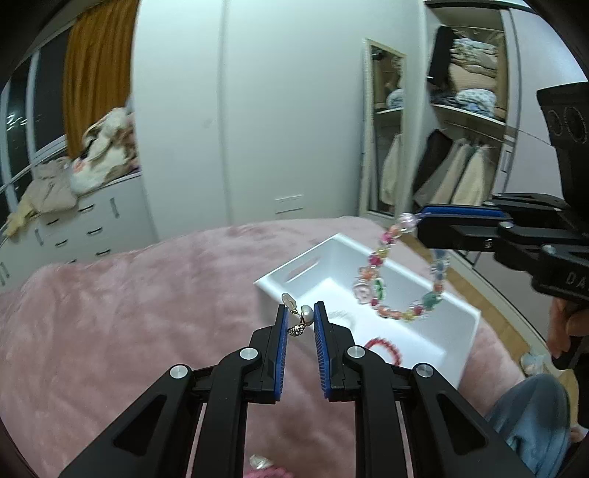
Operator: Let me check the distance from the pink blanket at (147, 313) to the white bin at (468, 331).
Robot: roughly 540 millimeters
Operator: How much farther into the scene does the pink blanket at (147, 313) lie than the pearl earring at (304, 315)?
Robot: roughly 228 millimeters
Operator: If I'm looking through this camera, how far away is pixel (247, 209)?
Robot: roughly 1236 millimeters
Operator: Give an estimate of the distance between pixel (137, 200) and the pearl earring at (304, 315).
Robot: roughly 1410 millimeters
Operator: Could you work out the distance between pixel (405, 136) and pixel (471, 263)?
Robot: roughly 1005 millimeters
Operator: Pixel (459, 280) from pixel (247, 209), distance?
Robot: roughly 1472 millimeters
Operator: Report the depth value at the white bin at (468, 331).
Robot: roughly 249 millimeters
